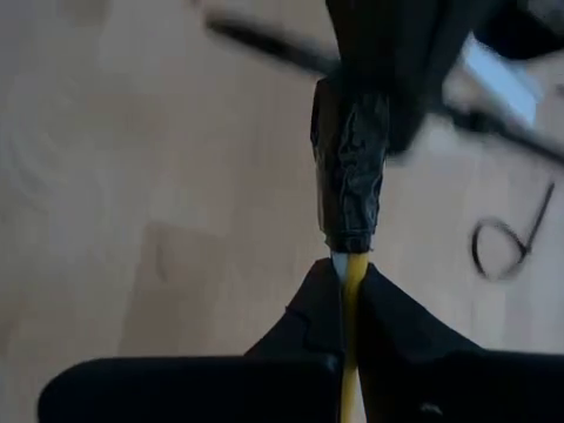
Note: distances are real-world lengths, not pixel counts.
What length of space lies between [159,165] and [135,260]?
5.1cm

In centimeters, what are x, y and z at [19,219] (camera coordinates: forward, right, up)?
(17.6, -11.8, -0.3)

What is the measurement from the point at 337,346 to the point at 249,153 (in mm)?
183

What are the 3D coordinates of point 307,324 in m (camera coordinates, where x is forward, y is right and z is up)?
(0.069, 0.005, -0.020)

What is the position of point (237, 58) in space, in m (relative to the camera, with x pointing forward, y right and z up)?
(0.237, -0.027, 0.094)

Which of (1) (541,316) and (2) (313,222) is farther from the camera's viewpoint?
(1) (541,316)

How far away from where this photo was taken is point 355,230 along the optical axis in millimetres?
90

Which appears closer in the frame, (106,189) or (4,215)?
(4,215)

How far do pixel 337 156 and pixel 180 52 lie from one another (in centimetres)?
16.8

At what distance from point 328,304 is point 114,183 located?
15.5 cm

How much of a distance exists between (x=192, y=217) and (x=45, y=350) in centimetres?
9.1

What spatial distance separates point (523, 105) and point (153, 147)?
37.7 centimetres

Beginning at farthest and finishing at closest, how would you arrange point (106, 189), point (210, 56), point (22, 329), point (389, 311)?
point (210, 56)
point (106, 189)
point (22, 329)
point (389, 311)

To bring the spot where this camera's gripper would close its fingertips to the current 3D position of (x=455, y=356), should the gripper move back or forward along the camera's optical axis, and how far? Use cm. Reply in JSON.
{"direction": "back", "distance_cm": 6.3}

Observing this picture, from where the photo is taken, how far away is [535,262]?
37.9 cm

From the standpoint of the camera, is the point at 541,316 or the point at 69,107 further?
the point at 541,316

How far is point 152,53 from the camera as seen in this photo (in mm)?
212

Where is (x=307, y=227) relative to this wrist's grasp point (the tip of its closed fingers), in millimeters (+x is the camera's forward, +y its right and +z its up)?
(141, 1, 9)

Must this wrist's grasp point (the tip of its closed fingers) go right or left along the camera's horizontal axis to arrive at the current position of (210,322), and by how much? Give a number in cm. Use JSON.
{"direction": "left", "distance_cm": 5.5}

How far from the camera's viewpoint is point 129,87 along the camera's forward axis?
20.5cm

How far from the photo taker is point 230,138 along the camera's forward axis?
23.0 cm

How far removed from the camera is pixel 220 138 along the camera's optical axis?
227mm

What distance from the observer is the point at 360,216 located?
0.297 feet

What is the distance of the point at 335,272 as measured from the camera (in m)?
0.093

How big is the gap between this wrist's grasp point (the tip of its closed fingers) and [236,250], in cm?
12.3

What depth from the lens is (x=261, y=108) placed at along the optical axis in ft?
0.794

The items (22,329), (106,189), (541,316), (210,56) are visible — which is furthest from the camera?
(541,316)
